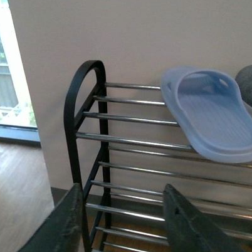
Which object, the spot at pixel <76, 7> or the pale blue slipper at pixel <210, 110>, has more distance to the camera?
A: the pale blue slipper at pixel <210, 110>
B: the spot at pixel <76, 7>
B: the spot at pixel <76, 7>

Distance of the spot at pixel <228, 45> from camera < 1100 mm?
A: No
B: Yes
B: Yes

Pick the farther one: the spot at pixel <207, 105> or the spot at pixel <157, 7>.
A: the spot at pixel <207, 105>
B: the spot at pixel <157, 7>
B: the spot at pixel <157, 7>

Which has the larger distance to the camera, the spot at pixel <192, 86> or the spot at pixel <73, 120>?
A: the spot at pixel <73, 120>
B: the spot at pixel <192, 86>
B: the spot at pixel <192, 86>

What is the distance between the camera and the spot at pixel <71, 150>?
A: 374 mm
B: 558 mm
A: 374 mm

